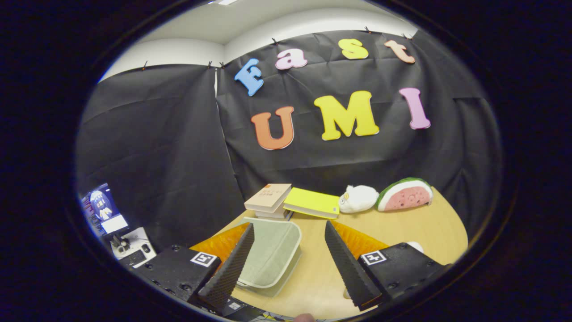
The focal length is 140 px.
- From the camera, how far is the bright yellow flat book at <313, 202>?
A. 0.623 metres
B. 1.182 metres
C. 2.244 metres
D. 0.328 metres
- A
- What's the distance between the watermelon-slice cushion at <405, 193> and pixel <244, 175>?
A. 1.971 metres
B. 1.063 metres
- B
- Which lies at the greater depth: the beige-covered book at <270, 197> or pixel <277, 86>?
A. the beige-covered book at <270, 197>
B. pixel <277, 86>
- B
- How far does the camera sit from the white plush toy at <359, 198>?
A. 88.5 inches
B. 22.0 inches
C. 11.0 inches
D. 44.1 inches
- B
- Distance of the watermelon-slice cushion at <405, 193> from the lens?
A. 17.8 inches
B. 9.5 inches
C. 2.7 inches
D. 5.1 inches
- A
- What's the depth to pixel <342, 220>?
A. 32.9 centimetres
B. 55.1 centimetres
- B
